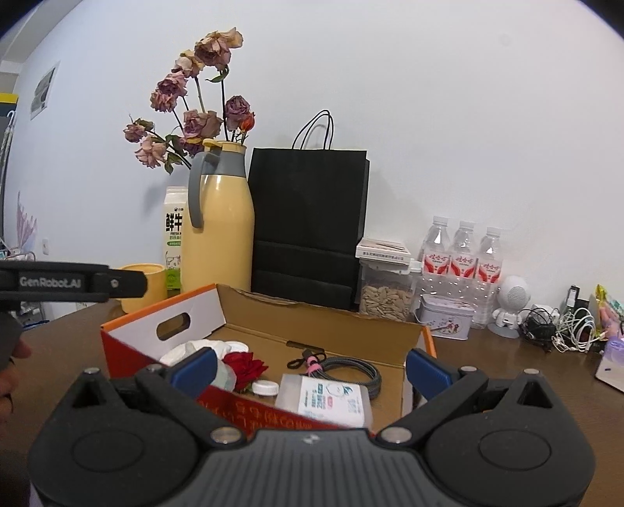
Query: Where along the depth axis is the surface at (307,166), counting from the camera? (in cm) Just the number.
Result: 55.0
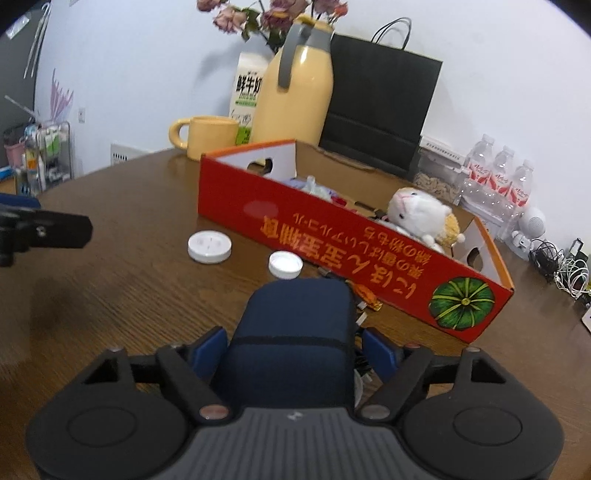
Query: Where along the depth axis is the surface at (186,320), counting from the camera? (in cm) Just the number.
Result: 18.0
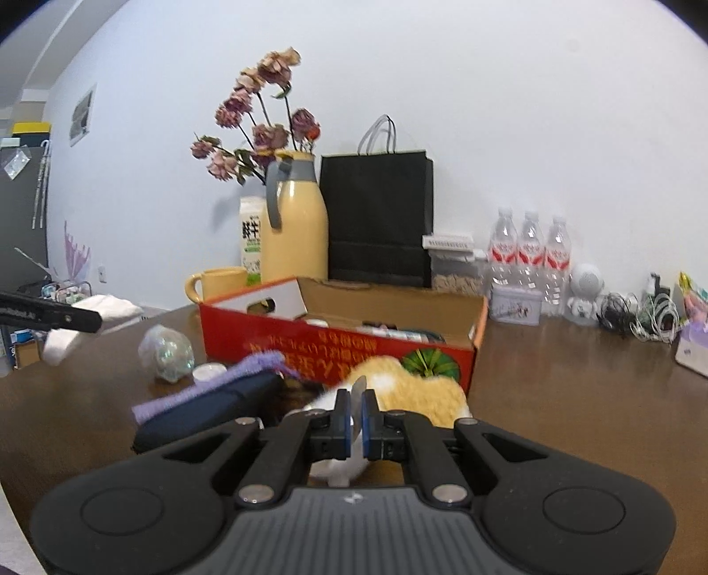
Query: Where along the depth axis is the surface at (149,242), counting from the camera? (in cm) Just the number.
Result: 113.8
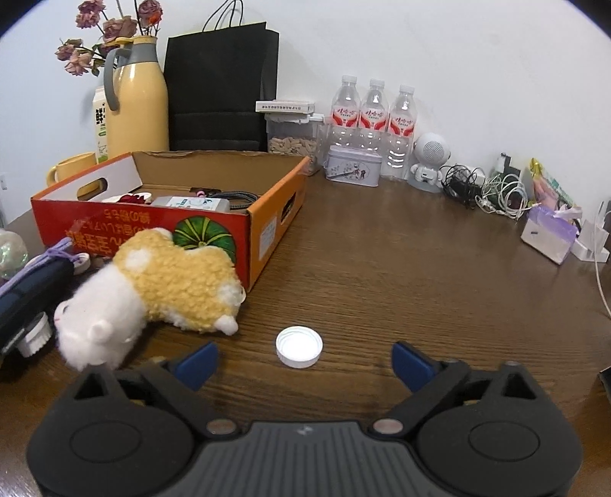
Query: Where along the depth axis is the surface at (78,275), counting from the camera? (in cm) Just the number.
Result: 22.3
